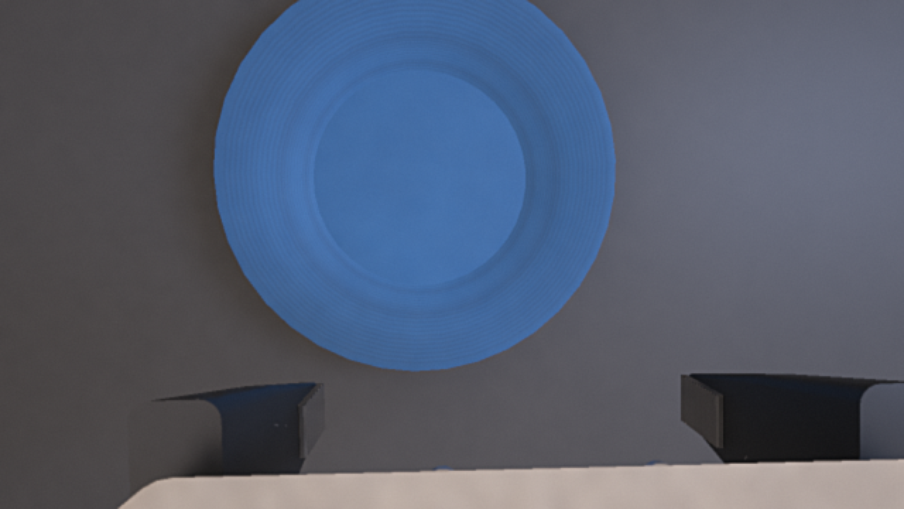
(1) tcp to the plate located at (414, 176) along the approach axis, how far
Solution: Around 6.4 cm.
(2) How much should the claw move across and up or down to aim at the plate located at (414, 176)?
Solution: 3.0 cm to the left, 7.4 cm up.
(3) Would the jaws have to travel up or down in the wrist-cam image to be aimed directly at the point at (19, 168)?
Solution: Up.
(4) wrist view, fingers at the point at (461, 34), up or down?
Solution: Up.
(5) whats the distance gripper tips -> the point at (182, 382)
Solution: Around 15.3 cm.
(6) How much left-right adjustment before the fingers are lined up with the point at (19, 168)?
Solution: 18.5 cm to the left.
